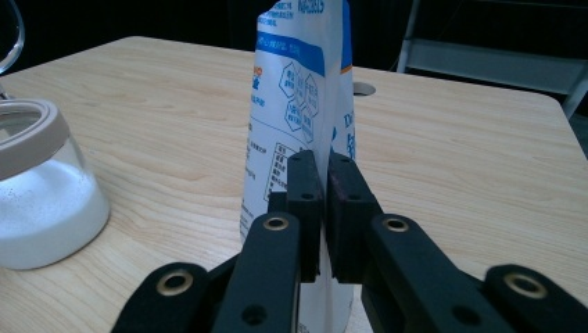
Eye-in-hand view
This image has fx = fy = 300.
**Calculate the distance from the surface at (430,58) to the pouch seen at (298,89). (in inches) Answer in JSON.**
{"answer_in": 62}

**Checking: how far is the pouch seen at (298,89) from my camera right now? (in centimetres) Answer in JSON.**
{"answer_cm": 11}

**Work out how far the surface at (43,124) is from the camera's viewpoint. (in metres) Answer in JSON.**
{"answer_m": 0.18}

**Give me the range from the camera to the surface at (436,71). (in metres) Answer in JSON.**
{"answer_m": 1.48}

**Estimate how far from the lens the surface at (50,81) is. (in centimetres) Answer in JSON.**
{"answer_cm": 48}

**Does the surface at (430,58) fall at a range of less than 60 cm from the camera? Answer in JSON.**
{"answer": false}

